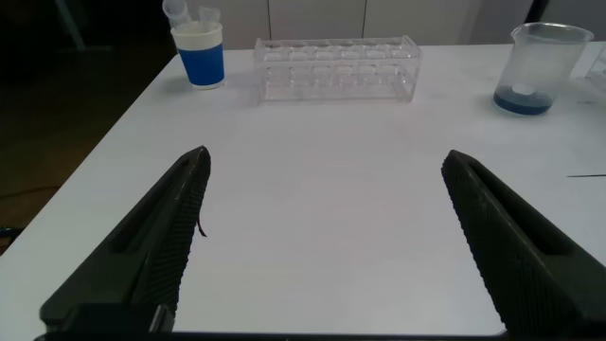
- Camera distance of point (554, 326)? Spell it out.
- Sixty-four millimetres.
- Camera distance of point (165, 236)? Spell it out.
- Seventy-nine millimetres.
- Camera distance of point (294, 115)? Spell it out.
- Four hundred forty millimetres.
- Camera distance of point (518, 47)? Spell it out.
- Three hundred ninety-four millimetres.
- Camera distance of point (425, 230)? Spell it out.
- Two hundred eighty millimetres.
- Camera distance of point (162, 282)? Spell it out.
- Seventy-six millimetres.
